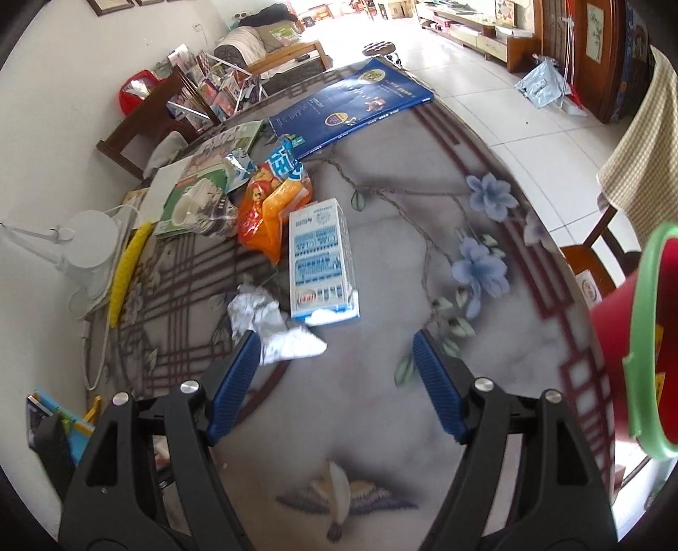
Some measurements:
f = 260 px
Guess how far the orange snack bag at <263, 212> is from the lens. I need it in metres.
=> 0.27
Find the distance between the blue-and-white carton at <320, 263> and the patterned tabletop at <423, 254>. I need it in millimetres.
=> 97
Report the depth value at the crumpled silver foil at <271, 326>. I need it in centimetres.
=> 20
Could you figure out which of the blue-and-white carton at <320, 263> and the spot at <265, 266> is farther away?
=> spot at <265, 266>
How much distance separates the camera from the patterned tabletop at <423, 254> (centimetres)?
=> 24
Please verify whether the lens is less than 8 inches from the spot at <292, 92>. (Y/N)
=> N
